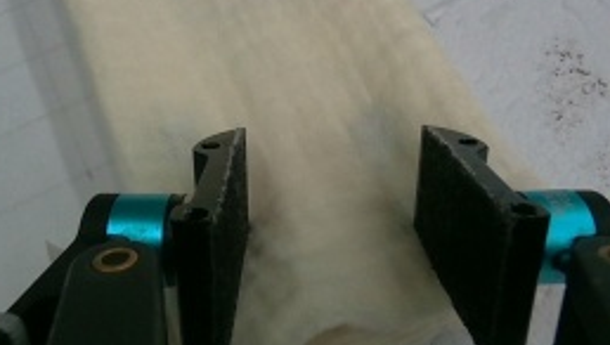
<question>How much distance lies between pixel (79, 213) and pixel (464, 223), point to point? [cm]</question>
<answer>8.1 centimeters</answer>
<question>Report the point-to-point distance between pixel (344, 277) and pixel (412, 60). [cm]</question>
<answer>6.3 centimeters</answer>
<question>For the log: distance between pixel (549, 324) and pixel (98, 261)? [cm]</question>
<answer>8.1 centimeters</answer>
<question>Which is the closer of the two, pixel (412, 60) or pixel (344, 277)?</question>
<answer>pixel (344, 277)</answer>
